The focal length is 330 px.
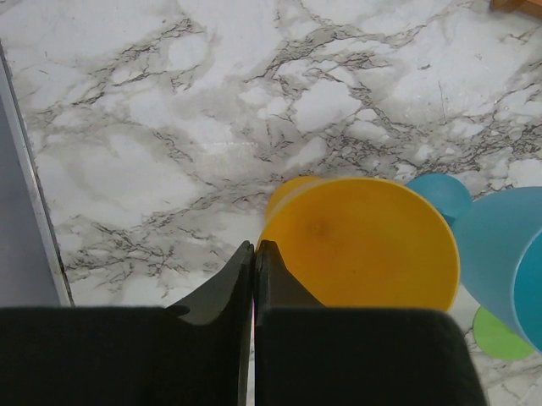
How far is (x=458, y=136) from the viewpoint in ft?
0.958

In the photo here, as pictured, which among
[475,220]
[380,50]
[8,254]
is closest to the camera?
[475,220]

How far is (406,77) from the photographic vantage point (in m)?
0.284

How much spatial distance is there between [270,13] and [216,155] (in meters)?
0.127

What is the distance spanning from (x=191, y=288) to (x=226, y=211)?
83 mm

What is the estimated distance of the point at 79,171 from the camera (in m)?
0.299

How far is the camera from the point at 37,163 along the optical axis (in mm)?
298

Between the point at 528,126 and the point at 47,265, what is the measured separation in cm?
46.5

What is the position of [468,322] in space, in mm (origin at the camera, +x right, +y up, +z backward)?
(190, -113, -321)

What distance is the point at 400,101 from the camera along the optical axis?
0.943 feet

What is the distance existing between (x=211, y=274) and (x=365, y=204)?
0.188 metres

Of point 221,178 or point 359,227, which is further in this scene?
point 221,178

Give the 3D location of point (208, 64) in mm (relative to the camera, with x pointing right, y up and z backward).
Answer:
(-56, 123, -283)

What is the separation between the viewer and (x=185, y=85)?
28.6cm

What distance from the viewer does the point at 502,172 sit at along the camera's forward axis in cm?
29.7

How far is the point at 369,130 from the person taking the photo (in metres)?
0.292

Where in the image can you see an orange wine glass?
(364, 245)

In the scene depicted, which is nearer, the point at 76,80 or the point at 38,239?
the point at 76,80
